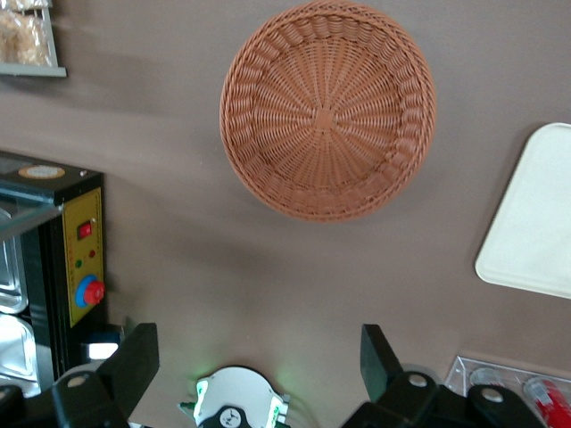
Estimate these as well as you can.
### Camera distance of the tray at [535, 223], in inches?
21.3 inches

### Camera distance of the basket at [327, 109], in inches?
19.9 inches

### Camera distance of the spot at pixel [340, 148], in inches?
20.7 inches

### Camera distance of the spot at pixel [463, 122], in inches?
19.7 inches

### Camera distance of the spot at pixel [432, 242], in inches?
22.7 inches

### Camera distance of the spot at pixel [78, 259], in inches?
22.2 inches

